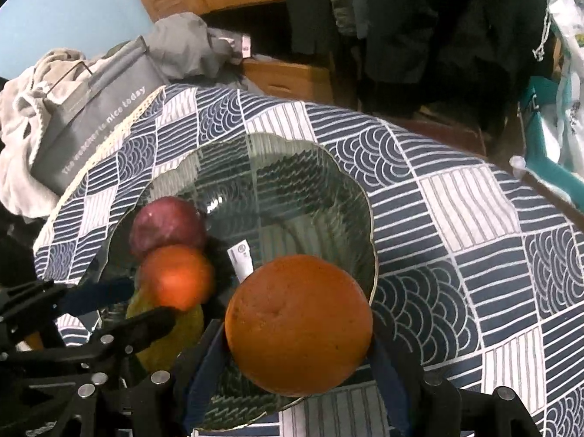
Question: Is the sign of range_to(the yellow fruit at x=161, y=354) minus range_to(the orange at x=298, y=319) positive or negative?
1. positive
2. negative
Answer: 1

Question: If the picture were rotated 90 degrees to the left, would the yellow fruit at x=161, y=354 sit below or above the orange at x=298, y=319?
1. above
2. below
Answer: 2

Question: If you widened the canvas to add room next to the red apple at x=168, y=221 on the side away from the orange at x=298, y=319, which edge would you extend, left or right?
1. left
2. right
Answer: 1

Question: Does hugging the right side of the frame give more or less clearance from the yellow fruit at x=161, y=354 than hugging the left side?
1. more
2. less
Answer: 1

